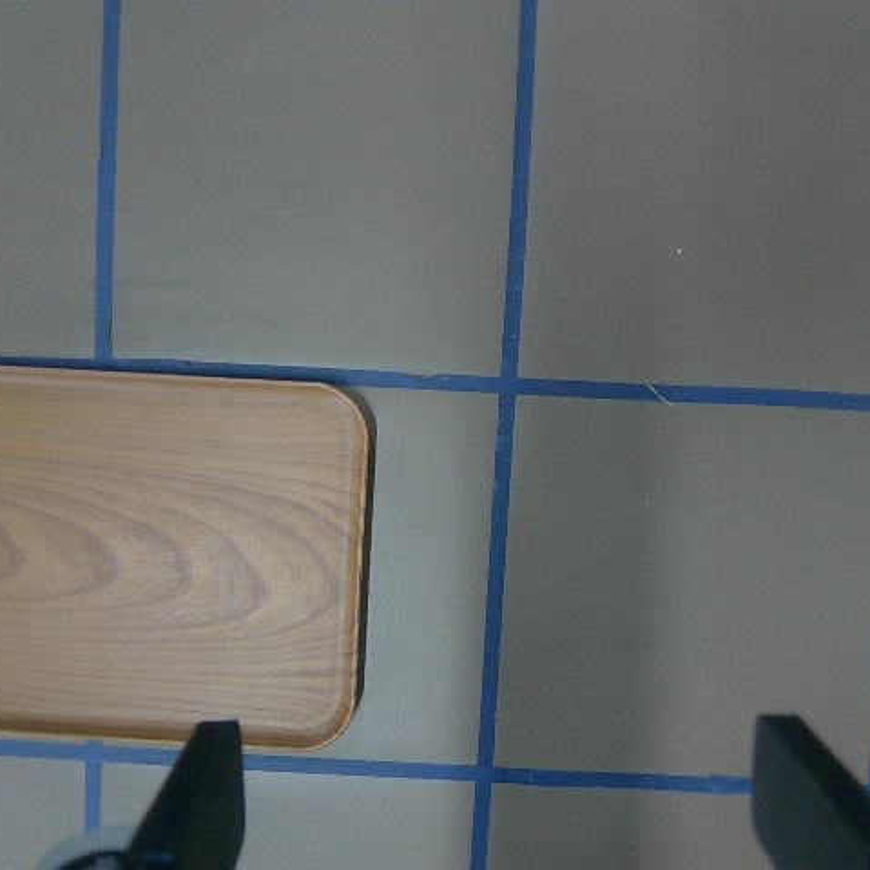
Input: would 17 cm of forward travel leave the gripper short of the brown wooden tray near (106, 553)
Write 1 for yes and 0 for no.
Output: 1
Input: Tell me whether the brown wooden tray sits left of the fingers. Write 1 for yes and 0 for no.
Output: 1
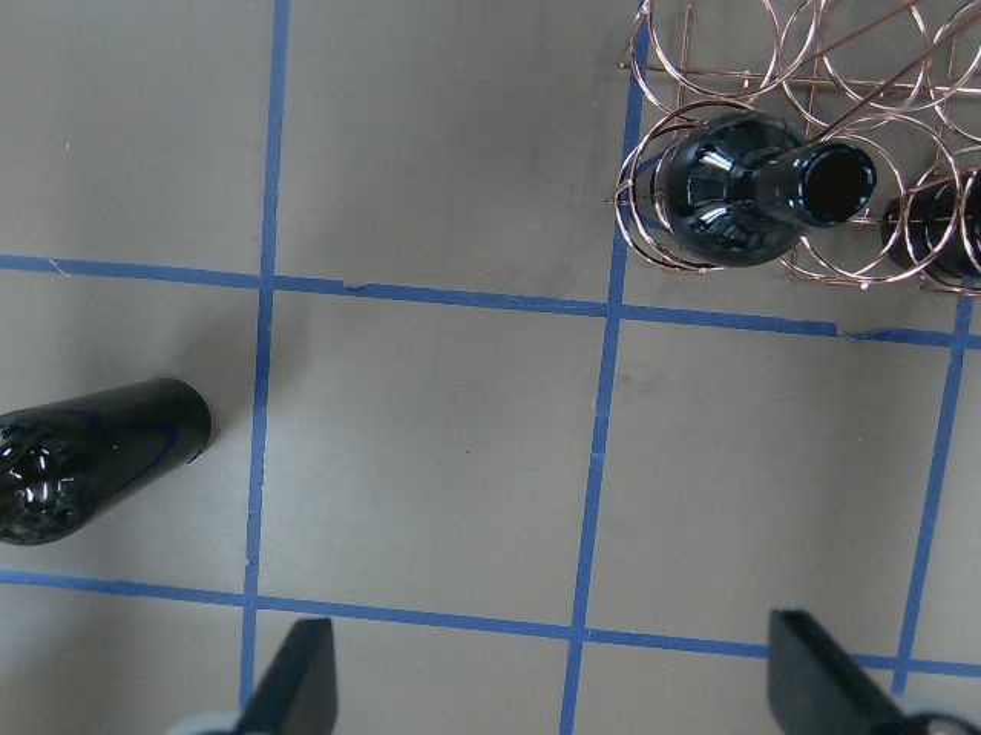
Input: would 40 cm of forward travel leave the gripper short of the near-black wine bottle near (77, 455)
Write 1 for yes and 0 for no.
Output: 0
Input: Tell me whether the near-black wine bottle near (77, 455) sits left of the fingers. Write 1 for yes and 0 for no.
Output: 1
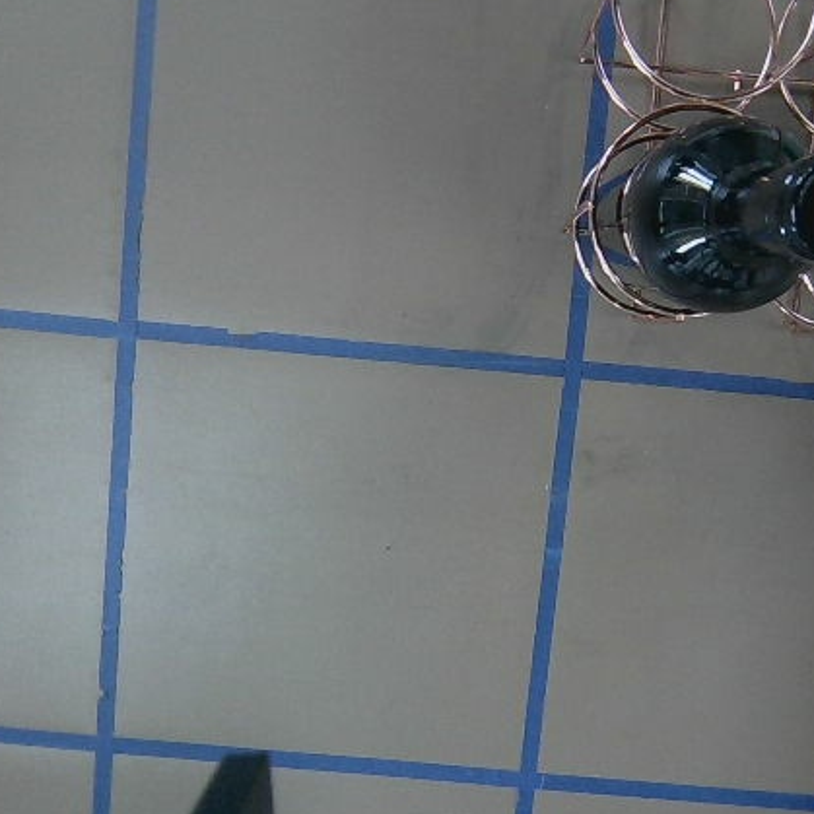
Input: would 7 cm of forward travel leave the gripper short of the near-black wine bottle near (727, 206)
Write 1 for yes and 0 for no.
Output: 1
Input: Tell me whether the near-black wine bottle near (727, 206) sits left of the fingers. Write 1 for yes and 0 for no.
Output: 0
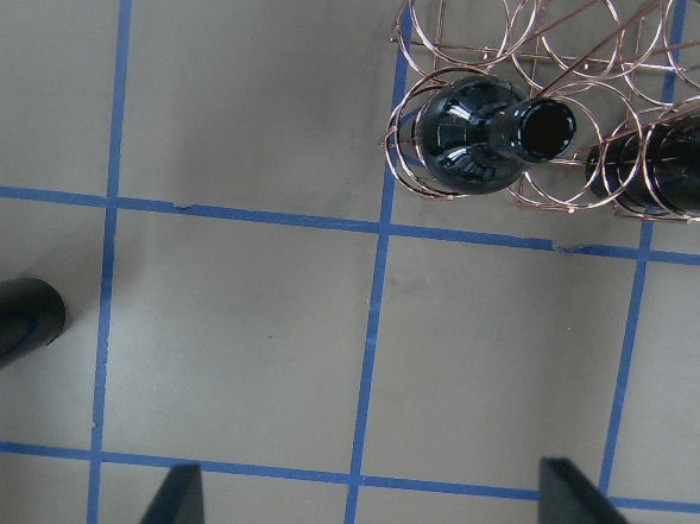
Input: would 7 cm of forward travel leave the gripper short of the near-black wine bottle near (480, 130)
Write 1 for yes and 0 for no.
Output: 1
Input: Tell me whether the near-black wine bottle near (480, 130) sits left of the fingers. Write 1 for yes and 0 for no.
Output: 0
